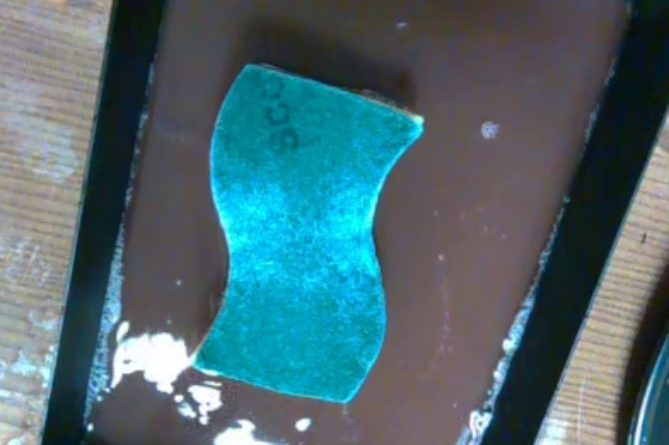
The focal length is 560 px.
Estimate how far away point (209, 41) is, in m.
0.207
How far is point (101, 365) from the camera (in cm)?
23.4
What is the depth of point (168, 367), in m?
0.238
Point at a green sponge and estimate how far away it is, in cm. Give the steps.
Pixel: (294, 234)
Edges: (269, 389), (326, 83)
Size in the image = √((326 − 269)² + (389 − 83)²) = 311 px
True size ≈ 11.5 cm
Distance from the camera = focal length × true size / size in the image = 560 × 11.5 / 311 = 20.7 cm
